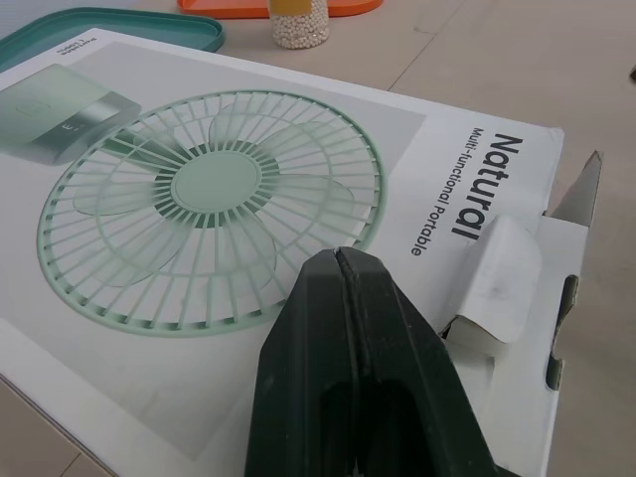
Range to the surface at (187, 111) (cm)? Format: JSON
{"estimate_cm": 16.0}
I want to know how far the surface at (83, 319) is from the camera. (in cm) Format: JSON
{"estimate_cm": 10.0}
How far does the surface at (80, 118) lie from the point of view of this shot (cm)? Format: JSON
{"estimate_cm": 16.2}
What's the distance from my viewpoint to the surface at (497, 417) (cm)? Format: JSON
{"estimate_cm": 8.2}
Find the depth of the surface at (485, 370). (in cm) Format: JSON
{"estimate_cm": 8.8}
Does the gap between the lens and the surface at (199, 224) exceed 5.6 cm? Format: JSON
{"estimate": true}
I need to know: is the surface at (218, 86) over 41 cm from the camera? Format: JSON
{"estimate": false}
